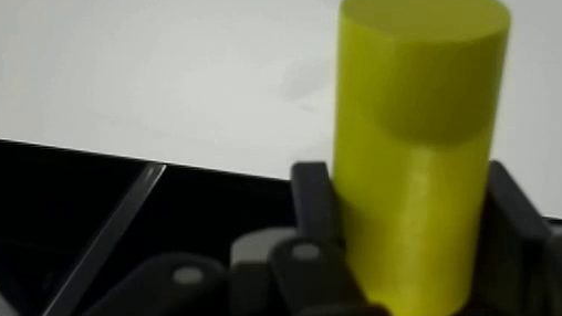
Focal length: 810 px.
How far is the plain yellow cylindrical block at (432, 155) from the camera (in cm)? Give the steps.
True size ≈ 2.7 cm
Opposite edges: (333, 141), (488, 164)
Size in the image = √((488 − 333)² + (164 − 141)²) = 157 px
Depth = focal length × true size / size in the image = 810 × 2.7 / 157 = 13.9 cm
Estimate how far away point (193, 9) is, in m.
0.314
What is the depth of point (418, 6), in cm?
14.0
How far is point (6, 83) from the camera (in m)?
0.329
